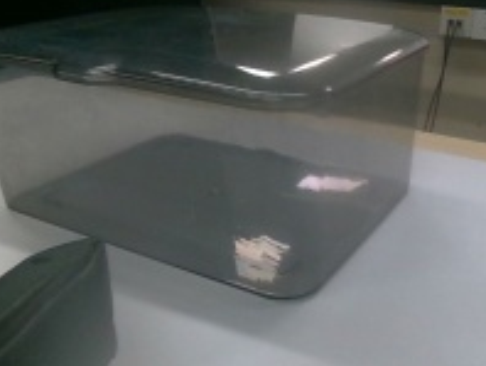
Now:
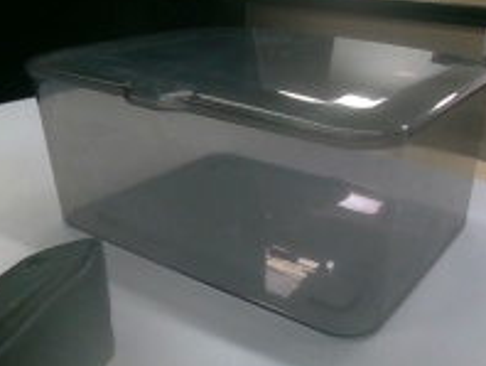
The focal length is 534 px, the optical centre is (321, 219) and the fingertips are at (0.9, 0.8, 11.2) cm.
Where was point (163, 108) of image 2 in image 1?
[91, 82]
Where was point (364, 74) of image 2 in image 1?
[299, 45]
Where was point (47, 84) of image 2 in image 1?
out of view
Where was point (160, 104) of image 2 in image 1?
[88, 78]
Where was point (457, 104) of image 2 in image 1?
[386, 68]
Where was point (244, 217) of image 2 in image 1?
[181, 190]
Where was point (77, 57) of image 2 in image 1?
[8, 38]
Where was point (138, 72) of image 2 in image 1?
[66, 48]
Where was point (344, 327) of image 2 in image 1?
[283, 290]
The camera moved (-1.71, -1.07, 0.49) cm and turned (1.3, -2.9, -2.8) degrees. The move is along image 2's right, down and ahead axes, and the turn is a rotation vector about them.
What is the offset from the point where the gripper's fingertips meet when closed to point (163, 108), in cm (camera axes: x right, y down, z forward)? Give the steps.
In image 1: (91, 82)
Lens distortion: small
With the camera's turn undone = (91, 82) rotated by (-1.3, 2.9, 2.8) degrees = (130, 87)
Shift in x = 130 - 163 = -33 px
Pixels from centre = 130 - 321 = -191 px
Depth = (focal length · move right - pixels from centre · move ahead) / shift = (534 · (-1.71) - (-191) · 0.49) / (-33) = (-913.14 - (-93.59)) / (-33) = -819.55 / (-33) = 24.8 cm
Right of the camera = (x - centre x) · depth / focal length = (163 - 321) · 24.8 / 534 = -7.3 cm
Down from the camera = (y - centre y) · depth / focal length = (108 - 219) · 24.8 / 534 = -5.2 cm
Offset = (right, down, depth) - fingertips = (-7.3, -5.2, 24.8) - (0.9, 0.8, 11.2) = (-8.2, -6.0, 13.6) cm
Between the fingers? no
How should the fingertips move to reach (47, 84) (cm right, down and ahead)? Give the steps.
In image 1: out of view, so can't triangulate
Depth ≈ 29.7 cm
Right of the camera ≈ -15.4 cm
Down from the camera ≈ -7.5 cm
Offset = (right, down, depth) - fingertips = (-15.4, -7.5, 29.7) - (0.9, 0.8, 11.2) = (-16.3, -8.3, 18.5) cm
Between the fingers? no
